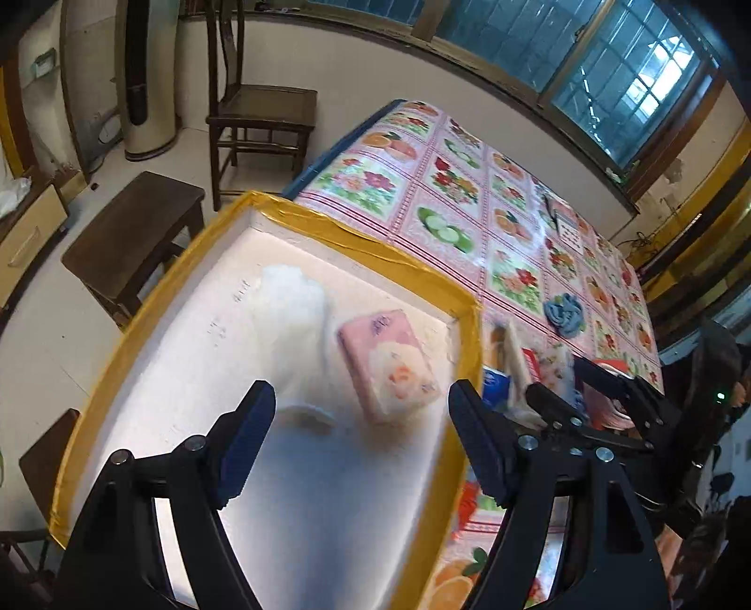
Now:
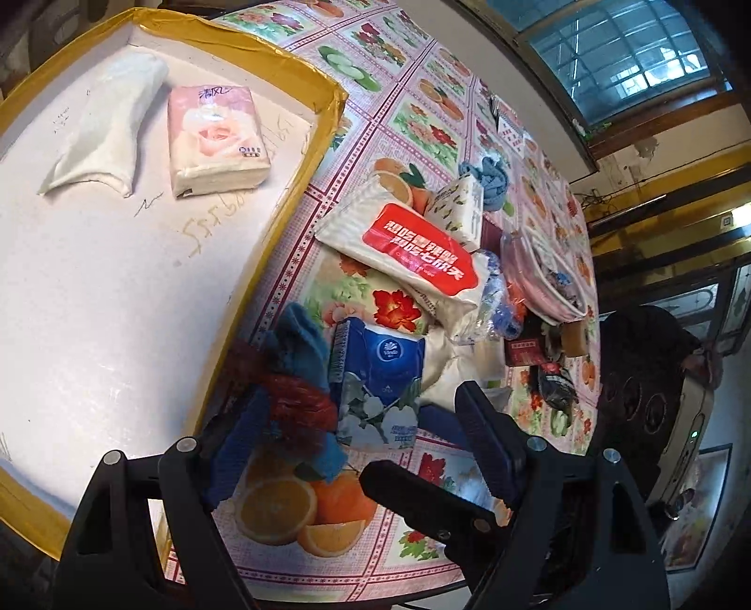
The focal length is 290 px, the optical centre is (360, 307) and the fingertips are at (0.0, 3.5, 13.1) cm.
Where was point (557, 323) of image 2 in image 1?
[624, 429]
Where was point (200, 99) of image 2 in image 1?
[374, 337]
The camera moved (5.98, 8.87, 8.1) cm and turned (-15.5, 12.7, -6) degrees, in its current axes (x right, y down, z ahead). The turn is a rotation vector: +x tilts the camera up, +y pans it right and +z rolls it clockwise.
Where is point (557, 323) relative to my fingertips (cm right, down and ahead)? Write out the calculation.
Same point in image 1: (624, 429)
Lens distortion: too large to triangulate
Depth ≈ 22.7 cm
Right of the camera ≈ 18.5 cm
Down from the camera ≈ 1.5 cm
From the fingertips = (right, down, depth) - fingertips = (18.5, 1.5, 22.7) - (0.0, 3.5, 13.1) = (18.5, -2.0, 9.6) cm
Would the fingertips close on that exact spot? no
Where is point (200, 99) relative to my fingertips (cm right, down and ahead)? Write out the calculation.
Same point in image 1: (374, 337)
Lens distortion: too large to triangulate
Depth ≈ 12.0 cm
Right of the camera ≈ -9.6 cm
Down from the camera ≈ -12.5 cm
From the fingertips = (right, down, depth) - fingertips = (-9.6, -12.5, 12.0) - (0.0, 3.5, 13.1) = (-9.6, -16.0, -1.1) cm
Would the fingertips close on that exact spot? no
